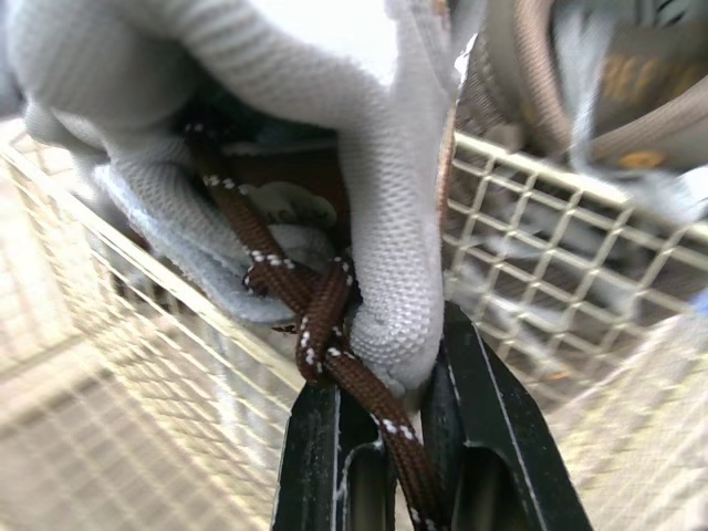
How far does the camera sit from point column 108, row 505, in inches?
7.7 inches
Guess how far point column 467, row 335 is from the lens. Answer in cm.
7.3 centimetres
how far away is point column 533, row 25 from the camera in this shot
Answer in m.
0.104 metres
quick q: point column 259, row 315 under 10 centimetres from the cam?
Yes
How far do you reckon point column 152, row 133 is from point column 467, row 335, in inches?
2.3 inches
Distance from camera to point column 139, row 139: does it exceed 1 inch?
Yes
